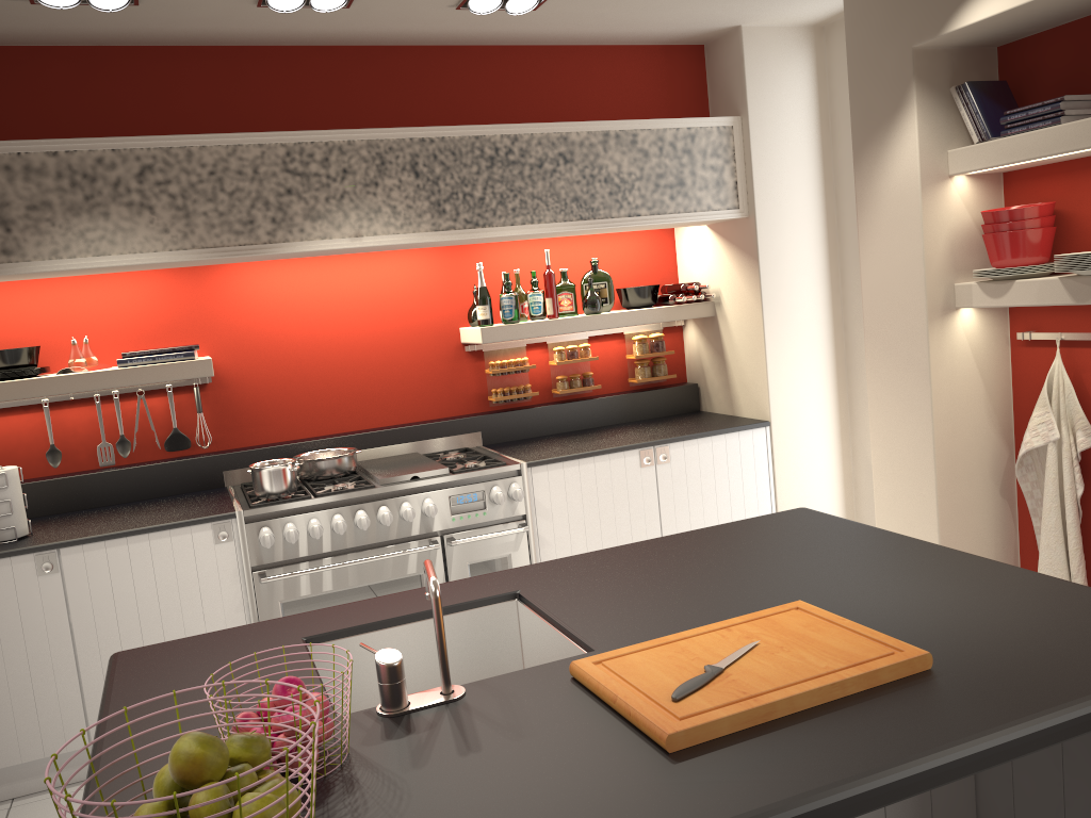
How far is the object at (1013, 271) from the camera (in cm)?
368.8
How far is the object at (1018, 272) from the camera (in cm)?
368.8
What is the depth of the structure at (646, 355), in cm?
545.4
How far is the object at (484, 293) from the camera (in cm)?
486.9
